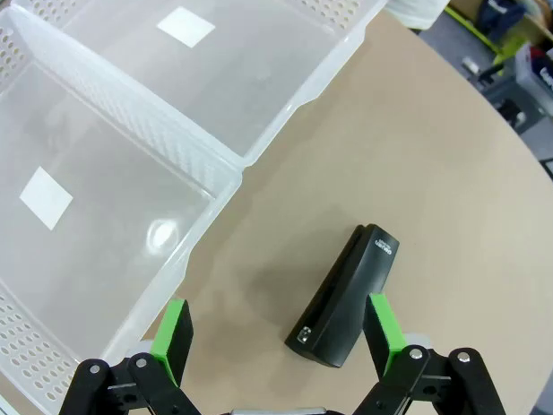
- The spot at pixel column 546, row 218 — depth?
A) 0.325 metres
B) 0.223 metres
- A
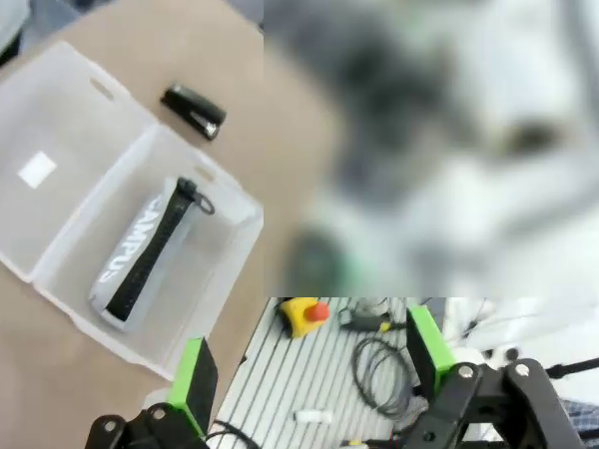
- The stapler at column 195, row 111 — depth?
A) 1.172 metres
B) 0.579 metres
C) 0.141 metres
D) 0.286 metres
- B
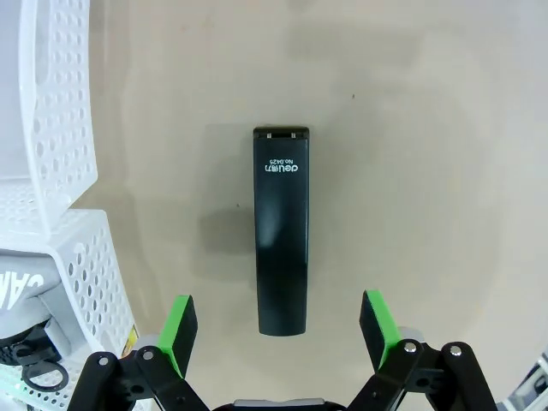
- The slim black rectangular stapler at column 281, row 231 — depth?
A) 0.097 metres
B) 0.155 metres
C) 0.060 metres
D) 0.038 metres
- B
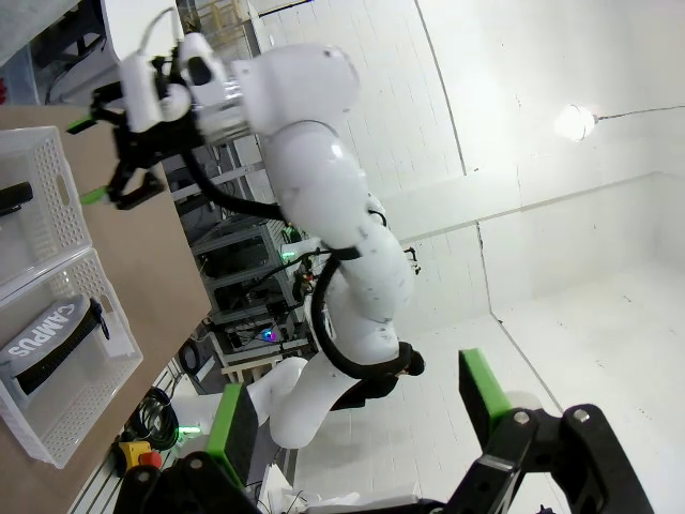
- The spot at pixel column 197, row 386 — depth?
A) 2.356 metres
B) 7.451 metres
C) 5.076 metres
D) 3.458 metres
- A
